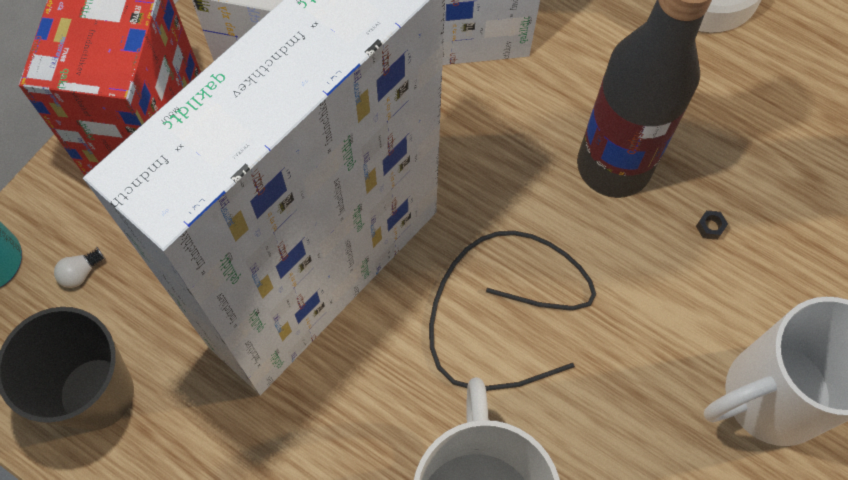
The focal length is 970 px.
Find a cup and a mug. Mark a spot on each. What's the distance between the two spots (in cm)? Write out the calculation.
Cup: pixel (65, 370), depth ≈ 68.8 cm
Mug: pixel (807, 367), depth ≈ 70.0 cm
Offset in the image plane ≈ 53.1 cm
Depth offset = 70.0 - 68.8 = 1.2 cm
Distance = sqrt(offset in the image plane^2 + depth offset^2) = sqrt(53.1^2 + 1.2^2) = 53.1 cm
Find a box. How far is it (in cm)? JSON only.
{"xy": [105, 71], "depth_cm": 60.6}
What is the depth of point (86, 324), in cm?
64.3
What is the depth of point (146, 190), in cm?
44.0
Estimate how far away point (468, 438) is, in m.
0.616
